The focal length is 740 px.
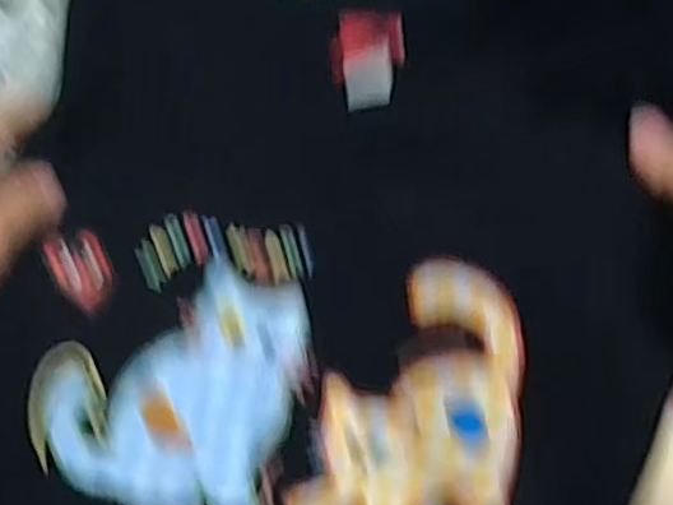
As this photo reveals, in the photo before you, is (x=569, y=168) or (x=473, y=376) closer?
(x=473, y=376)

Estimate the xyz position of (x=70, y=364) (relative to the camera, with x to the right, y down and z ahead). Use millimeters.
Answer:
(-113, 47, 298)

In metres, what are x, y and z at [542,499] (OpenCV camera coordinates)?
(0.094, 0.119, 0.377)

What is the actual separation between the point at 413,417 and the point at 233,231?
116 millimetres

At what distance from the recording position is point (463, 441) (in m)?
0.339

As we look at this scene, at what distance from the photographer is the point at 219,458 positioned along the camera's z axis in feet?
1.062

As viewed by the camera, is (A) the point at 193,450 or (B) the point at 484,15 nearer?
(A) the point at 193,450

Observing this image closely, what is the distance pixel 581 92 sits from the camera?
1.204 feet

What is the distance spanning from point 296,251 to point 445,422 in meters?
0.100

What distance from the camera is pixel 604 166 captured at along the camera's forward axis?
0.364m

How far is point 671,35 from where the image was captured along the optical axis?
341 mm

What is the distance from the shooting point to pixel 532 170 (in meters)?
0.385

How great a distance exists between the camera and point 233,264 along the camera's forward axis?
341mm

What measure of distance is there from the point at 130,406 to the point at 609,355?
0.705ft

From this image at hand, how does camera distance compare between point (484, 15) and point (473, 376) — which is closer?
point (473, 376)

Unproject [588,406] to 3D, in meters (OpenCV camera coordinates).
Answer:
(0.111, 0.072, 0.368)

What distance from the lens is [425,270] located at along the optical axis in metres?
0.341

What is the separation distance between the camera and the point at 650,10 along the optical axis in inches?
13.55

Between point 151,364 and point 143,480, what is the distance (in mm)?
51

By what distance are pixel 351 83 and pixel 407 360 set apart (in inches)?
5.77

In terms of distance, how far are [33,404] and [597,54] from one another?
28.5 cm
